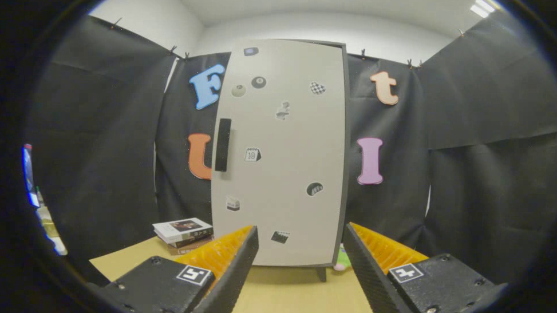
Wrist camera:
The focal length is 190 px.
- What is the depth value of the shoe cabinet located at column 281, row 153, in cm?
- About 50.2cm
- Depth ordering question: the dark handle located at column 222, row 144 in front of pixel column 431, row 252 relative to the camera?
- Yep
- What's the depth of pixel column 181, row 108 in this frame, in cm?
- About 109.1cm
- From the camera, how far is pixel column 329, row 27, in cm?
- About 141.8cm
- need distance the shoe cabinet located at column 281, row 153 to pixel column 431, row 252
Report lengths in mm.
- About 1166mm
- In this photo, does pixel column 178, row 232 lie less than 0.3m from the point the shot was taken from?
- Nope
